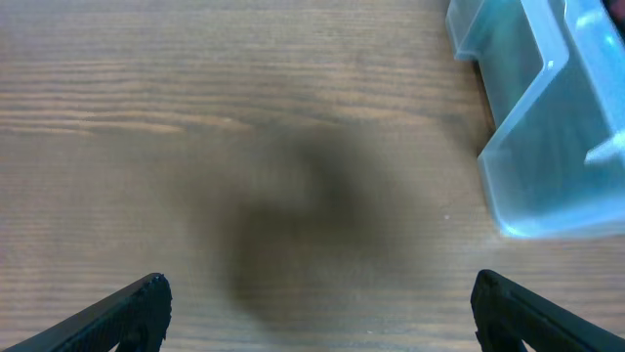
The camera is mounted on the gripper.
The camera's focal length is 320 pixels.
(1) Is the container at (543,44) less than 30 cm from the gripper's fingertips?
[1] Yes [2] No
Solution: [1]
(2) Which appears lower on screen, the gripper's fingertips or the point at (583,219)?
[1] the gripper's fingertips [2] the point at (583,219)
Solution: [1]
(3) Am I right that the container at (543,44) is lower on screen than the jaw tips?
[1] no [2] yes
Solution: [1]
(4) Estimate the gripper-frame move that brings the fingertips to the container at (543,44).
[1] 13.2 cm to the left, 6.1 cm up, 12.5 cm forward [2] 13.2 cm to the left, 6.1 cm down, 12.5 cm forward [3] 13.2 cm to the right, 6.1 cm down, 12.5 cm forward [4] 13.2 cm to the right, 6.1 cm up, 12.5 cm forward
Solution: [4]
